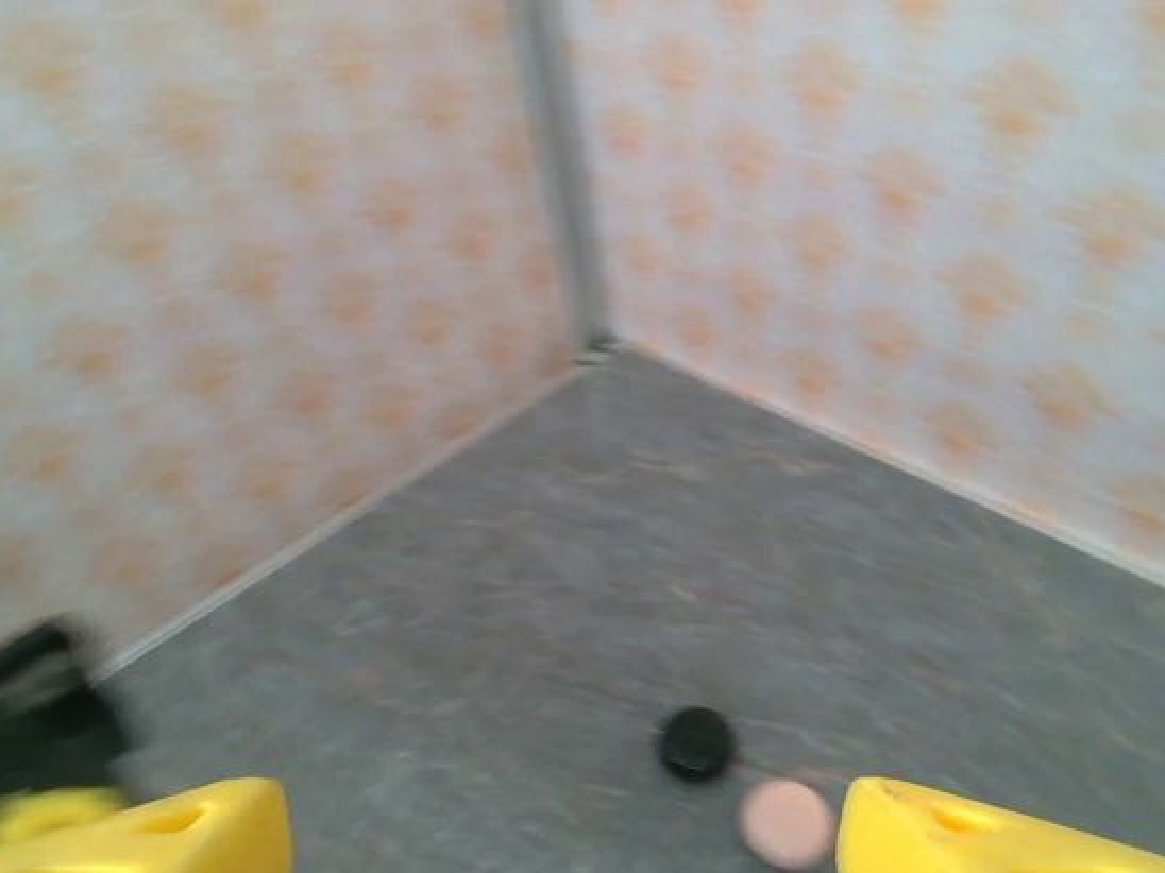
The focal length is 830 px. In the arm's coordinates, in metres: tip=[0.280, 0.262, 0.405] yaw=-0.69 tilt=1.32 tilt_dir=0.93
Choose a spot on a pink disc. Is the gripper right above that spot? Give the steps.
Pink disc: at (787, 823)
Where the gripper would land: below the picture
Error right in the picture ≈ 0.059 m
Error up in the picture ≈ 0.188 m
Picture right, in the arm's axes = (cos(yaw), sin(yaw)) = (cos(-0.69), sin(-0.69)) = (0.771, -0.637)
Picture up, in the arm's axes = (-sin(yaw), cos(yaw)) = (0.637, 0.771)
Move = error right × picture right + error up × picture up = 0.059 × (0.771, -0.637) + 0.188 × (0.637, 0.771) = (0.165, 0.107) m
Target = tip + move = (0.280, 0.262) + (0.165, 0.107) = (0.445, 0.369) m
Length of the move = √(0.165² + 0.107²) = 0.197 m
Lined up (within 0.02 m)? 0.197 ≥ 0.02, so no
